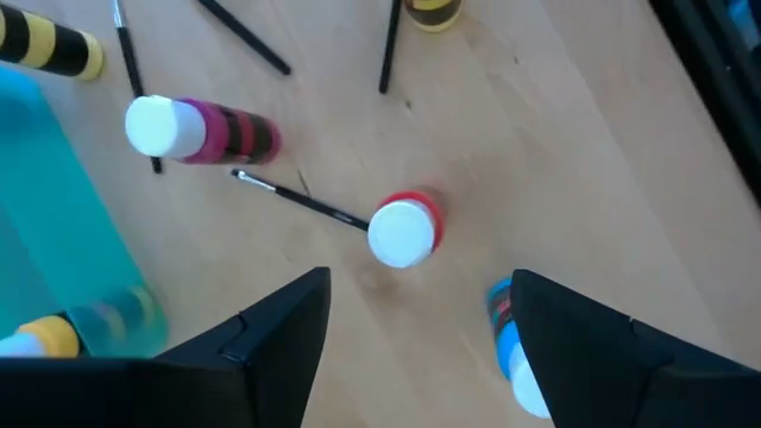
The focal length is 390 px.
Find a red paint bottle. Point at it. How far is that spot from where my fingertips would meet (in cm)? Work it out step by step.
Where the fingertips would meet: at (419, 285), depth ≈ 11.0 cm
Red paint bottle: at (188, 130), depth ≈ 17.6 cm
Ahead = object depth - fingertip depth = 17.6 - 11.0 = 6.6 cm
Right of the fingertips ≈ -10.0 cm
Down from the fingertips ≈ -5.9 cm
Distance = √(ahead² + right² + down²) = √(6.6² + (-10.0)² + (-5.9)²) = 13.4 cm
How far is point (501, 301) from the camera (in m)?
0.217
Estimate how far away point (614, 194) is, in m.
0.231
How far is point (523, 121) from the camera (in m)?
0.235
